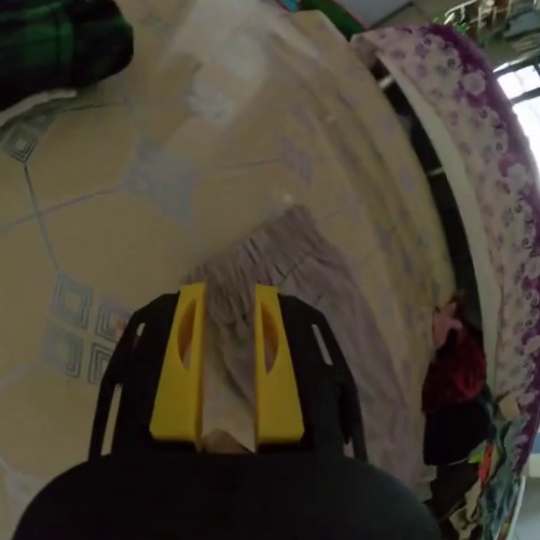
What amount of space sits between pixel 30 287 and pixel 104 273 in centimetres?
5.6

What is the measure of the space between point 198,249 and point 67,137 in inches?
6.12

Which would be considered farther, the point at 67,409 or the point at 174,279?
the point at 174,279

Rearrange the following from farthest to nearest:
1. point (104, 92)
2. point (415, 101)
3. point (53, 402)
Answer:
1. point (415, 101)
2. point (104, 92)
3. point (53, 402)

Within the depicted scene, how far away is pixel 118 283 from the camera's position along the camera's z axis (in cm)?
15.8

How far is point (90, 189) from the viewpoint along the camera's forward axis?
0.154 metres

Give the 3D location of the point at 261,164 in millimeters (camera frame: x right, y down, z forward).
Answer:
(-8, -133, 295)

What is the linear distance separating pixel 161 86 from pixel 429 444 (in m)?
1.021

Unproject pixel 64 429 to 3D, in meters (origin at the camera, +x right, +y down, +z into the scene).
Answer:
(-0.138, 0.108, 0.106)

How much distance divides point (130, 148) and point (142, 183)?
0.125ft

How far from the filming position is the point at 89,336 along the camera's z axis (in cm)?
13.6

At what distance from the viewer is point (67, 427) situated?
10.8cm

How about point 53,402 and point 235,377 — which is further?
point 235,377

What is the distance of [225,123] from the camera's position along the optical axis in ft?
0.882

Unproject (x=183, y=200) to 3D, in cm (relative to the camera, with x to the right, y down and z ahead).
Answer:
(-7.7, -6.4, 21.0)

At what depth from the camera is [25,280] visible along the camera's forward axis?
112mm

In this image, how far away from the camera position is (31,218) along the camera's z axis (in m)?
0.120

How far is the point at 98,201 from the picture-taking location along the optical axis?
157 mm

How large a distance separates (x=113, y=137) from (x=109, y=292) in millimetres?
139

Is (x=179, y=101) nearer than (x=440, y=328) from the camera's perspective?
Yes

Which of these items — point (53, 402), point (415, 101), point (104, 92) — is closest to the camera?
point (53, 402)

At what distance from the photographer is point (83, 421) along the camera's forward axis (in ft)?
0.385

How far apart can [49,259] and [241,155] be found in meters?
0.228
